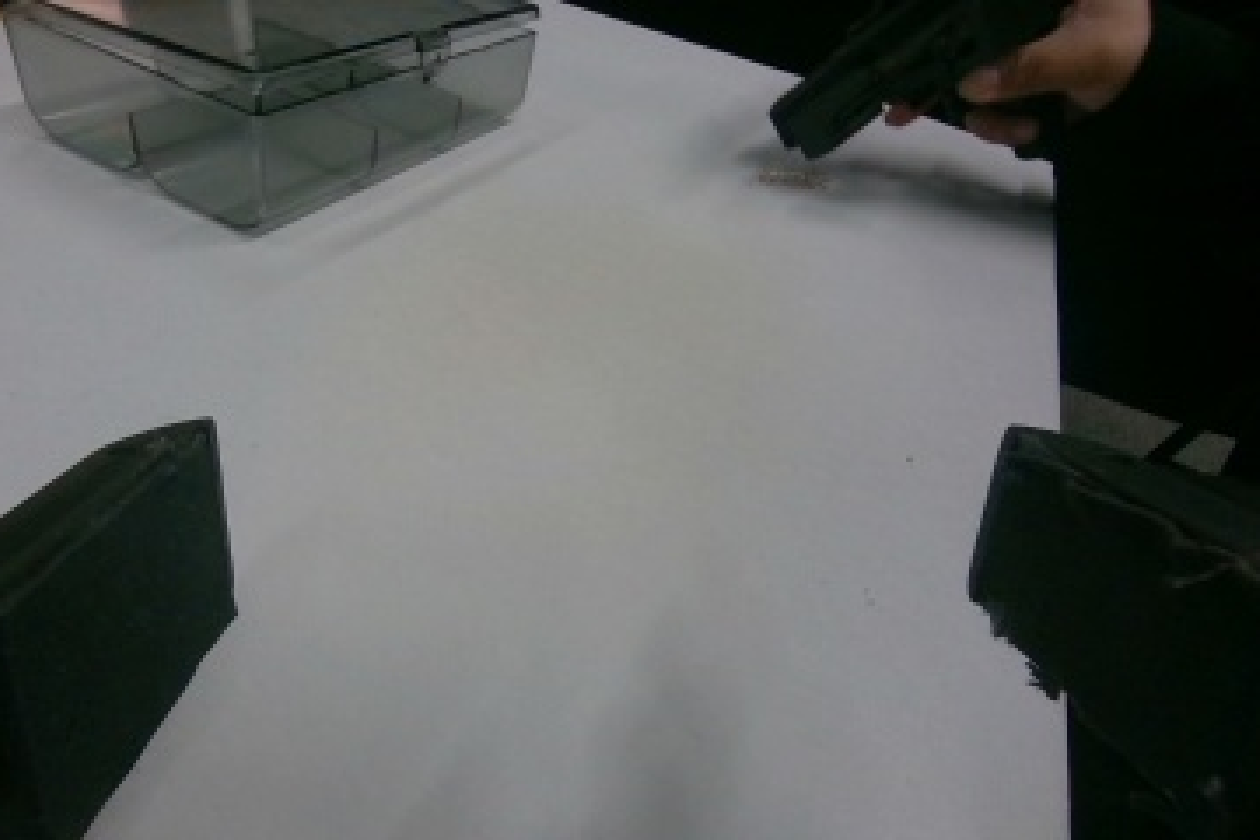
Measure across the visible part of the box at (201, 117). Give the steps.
Physical span: about 20.6 cm
Edges: (33, 117), (509, 117)
Span in the image = 509 - 33 = 476 px
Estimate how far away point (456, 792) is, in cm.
13.7
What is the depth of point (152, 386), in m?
0.203
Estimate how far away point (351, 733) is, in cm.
14.3
